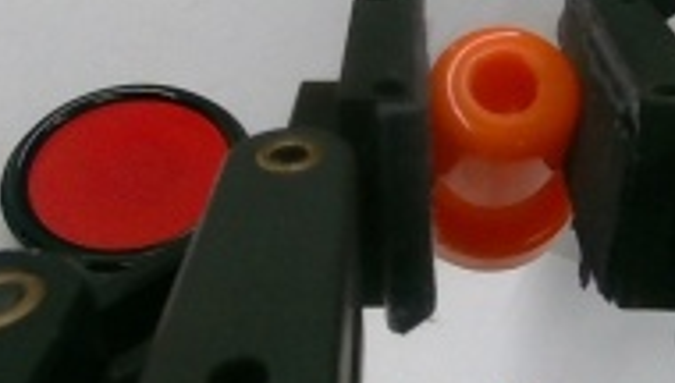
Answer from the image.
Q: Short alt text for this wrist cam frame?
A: Black gripper around a glossy orange object
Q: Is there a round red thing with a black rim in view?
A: Yes, there's one on the left, partly hidden by the gripper.
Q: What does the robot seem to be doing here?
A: Grasping or positioning a small object
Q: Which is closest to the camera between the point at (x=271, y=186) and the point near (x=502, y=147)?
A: That would be the point at (x=271, y=186).
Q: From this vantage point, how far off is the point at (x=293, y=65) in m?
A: Somewhere near 0.279 meters.
